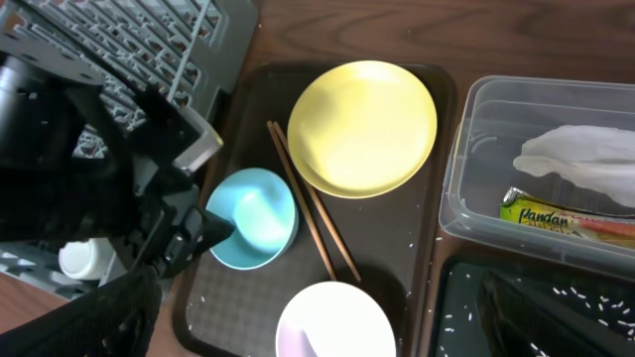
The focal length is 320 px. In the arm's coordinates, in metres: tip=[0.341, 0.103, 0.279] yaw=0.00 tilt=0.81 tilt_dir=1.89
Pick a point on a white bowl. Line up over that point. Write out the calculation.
White bowl: pixel (333, 325)
Spot straight below the gripper: (396, 288)
Error right in the image ≈ -0.066 m
Error up in the image ≈ -0.039 m
Image right, in the arm's axes = (cos(yaw), sin(yaw)) = (cos(0.00), sin(0.00)) = (1.000, 0.000)
Image up, in the arm's axes = (-sin(yaw), cos(yaw)) = (0.000, 1.000)
Move = error right × image right + error up × image up = -0.066 × (1.000, 0.000) + (-0.039) × (0.000, 1.000) = (-0.066, -0.039) m
Goal = tip + move = (0.341, 0.103) + (-0.066, -0.039) = (0.275, 0.064) m
Distance to move = √((-0.066)² + (-0.039)²) = 0.077 m
Already lined up (within 0.02 m)? 0.077 ≥ 0.02, so no
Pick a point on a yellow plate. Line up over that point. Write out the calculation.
Yellow plate: pixel (362, 123)
Spot straight below the gripper: (396, 288)
Error right in the image ≈ -0.028 m
Error up in the image ≈ 0.202 m
Image right, in the arm's axes = (cos(yaw), sin(yaw)) = (cos(0.00), sin(0.00)) = (1.000, 0.000)
Image up, in the arm's axes = (-sin(yaw), cos(yaw)) = (0.000, 1.000)
Move = error right × image right + error up × image up = -0.028 × (1.000, 0.000) + 0.202 × (0.000, 1.000) = (-0.028, 0.202) m
Goal = tip + move = (0.341, 0.103) + (-0.028, 0.202) = (0.313, 0.305) m
Distance to move = √((-0.028)² + 0.202²) = 0.204 m
Already lined up (within 0.02 m)? 0.204 ≥ 0.02, so no
